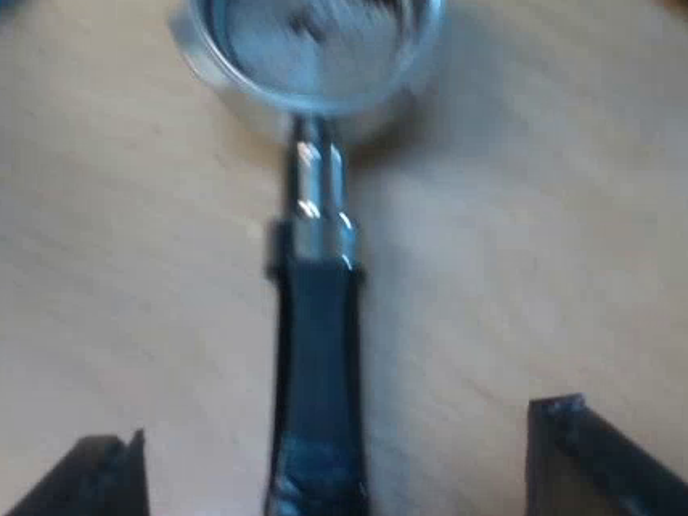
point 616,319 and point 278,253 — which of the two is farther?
point 616,319

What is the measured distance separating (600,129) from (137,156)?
0.135 metres

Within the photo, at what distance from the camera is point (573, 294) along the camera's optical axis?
0.276 metres

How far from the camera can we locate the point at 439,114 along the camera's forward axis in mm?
290

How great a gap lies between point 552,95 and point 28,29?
0.512 ft

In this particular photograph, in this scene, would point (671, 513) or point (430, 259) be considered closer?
point (671, 513)

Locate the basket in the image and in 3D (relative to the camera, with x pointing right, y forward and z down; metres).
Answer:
(314, 2), at (-0.007, 0.245, -0.064)

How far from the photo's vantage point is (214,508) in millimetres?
254

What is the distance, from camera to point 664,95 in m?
0.295

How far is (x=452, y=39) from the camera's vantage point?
0.297 m

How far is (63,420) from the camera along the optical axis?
0.849ft

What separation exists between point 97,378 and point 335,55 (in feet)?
0.349

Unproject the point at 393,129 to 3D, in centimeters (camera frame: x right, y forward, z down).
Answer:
(1.4, 28.8, -3.8)

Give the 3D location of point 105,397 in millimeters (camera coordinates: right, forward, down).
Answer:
(-64, 261, 37)

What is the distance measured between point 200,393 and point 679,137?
0.512ft

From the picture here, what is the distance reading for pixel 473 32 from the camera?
0.298m

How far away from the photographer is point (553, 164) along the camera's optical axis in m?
0.287

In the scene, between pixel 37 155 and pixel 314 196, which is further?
pixel 37 155
